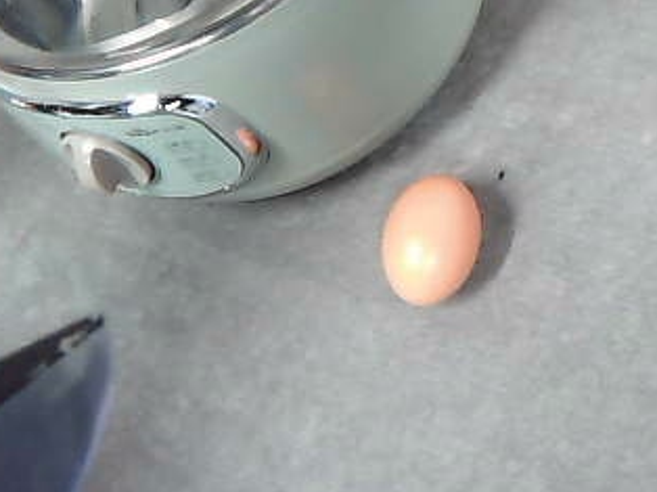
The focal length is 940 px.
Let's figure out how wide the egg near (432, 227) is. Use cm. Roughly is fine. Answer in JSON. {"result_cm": 4}
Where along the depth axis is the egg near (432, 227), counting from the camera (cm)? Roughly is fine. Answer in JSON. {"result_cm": 40}
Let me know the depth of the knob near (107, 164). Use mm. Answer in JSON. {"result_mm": 393}
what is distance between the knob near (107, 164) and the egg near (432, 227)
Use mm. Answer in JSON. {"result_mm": 137}
